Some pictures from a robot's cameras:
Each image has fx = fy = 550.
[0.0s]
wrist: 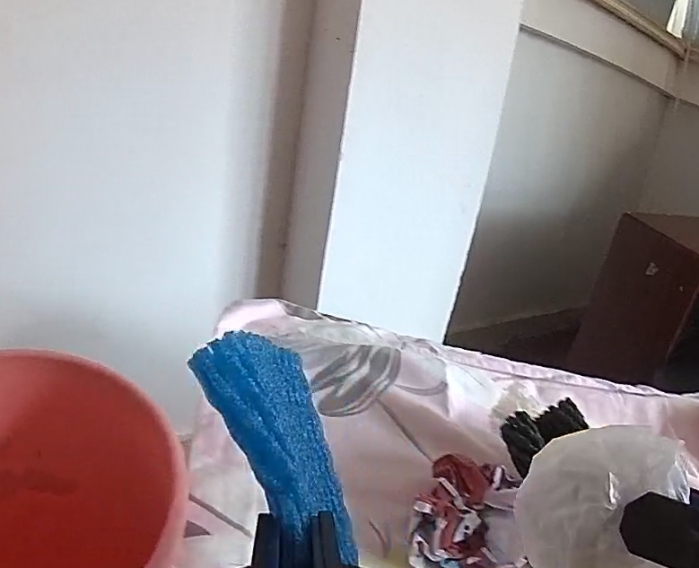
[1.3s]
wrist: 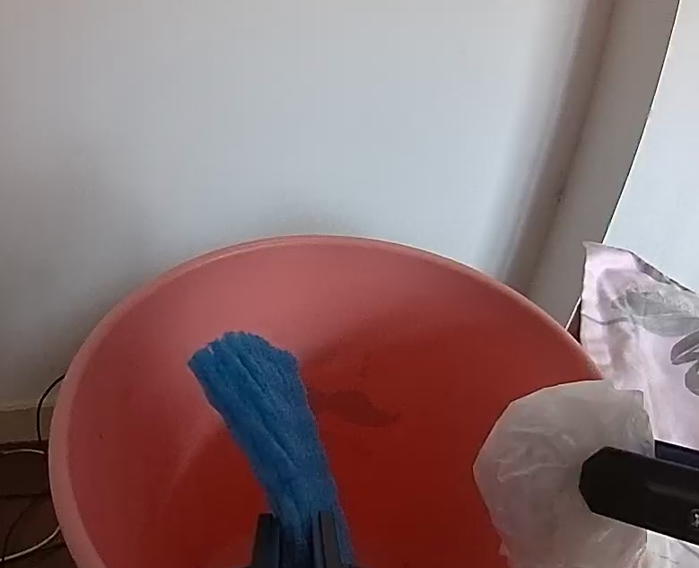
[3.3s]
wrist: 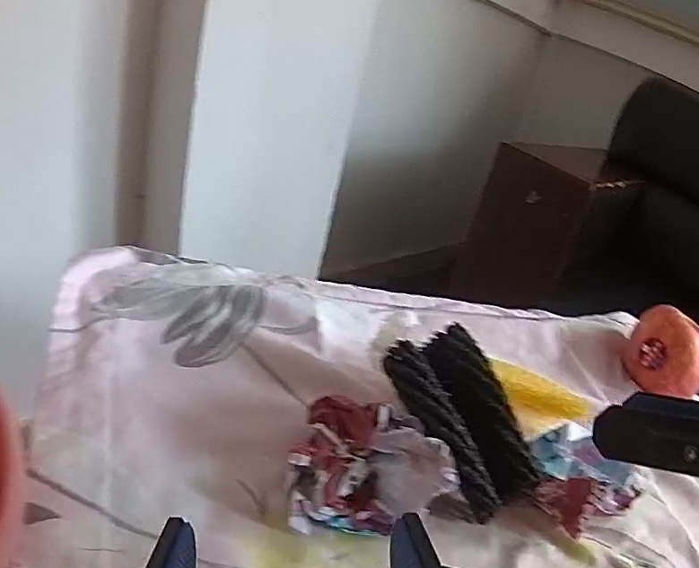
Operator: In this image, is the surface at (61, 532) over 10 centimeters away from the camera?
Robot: yes
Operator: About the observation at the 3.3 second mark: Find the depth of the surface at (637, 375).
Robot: 41.3 centimeters
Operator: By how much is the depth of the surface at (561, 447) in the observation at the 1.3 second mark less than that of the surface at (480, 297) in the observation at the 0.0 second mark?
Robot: 123.8 centimeters
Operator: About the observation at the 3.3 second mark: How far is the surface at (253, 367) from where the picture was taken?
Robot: 32.5 centimeters
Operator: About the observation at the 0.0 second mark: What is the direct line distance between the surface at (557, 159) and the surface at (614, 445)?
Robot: 127.6 centimeters
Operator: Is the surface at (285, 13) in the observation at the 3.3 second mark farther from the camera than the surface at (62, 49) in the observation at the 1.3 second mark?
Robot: yes
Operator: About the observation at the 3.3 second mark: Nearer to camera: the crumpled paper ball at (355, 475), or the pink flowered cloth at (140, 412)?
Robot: the crumpled paper ball
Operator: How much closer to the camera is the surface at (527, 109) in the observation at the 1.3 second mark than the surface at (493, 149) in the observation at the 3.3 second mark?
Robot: 99.6 centimeters
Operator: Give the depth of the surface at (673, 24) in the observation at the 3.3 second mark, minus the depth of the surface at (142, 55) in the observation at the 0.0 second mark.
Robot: 61.3 centimeters
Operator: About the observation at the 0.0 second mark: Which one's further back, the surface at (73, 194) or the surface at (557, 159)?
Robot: the surface at (557, 159)
